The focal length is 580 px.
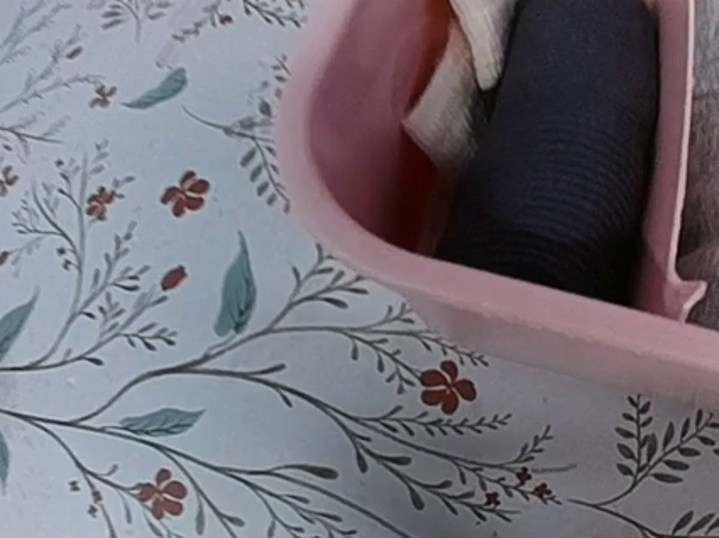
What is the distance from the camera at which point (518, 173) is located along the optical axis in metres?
0.103

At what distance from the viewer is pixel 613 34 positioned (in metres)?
0.114

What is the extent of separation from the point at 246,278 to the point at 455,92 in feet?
0.272

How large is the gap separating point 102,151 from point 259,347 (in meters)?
0.103

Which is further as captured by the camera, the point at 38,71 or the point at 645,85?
the point at 38,71

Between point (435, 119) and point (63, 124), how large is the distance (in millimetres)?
163

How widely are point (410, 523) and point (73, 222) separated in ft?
0.502

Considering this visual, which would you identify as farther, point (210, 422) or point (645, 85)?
point (210, 422)

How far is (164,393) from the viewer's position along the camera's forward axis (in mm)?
164

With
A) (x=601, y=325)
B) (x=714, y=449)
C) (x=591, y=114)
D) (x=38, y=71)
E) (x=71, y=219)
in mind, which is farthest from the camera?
(x=38, y=71)

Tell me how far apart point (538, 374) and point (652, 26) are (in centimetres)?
9.5

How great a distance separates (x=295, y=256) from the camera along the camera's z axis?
17.0 centimetres

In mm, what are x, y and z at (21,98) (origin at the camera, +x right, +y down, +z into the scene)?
(-153, -78, 223)

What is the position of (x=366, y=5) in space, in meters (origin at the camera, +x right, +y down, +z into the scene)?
(0.001, -0.048, 0.098)

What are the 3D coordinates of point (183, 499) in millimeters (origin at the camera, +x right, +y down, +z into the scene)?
(-51, 66, 152)

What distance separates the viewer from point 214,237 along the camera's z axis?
17.7 cm

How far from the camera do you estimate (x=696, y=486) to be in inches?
4.99

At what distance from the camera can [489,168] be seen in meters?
0.107

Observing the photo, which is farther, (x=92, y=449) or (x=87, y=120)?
(x=87, y=120)

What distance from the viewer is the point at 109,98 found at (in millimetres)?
209

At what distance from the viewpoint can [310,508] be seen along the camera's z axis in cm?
14.5

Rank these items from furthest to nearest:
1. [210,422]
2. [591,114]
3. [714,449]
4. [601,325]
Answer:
[210,422], [714,449], [591,114], [601,325]
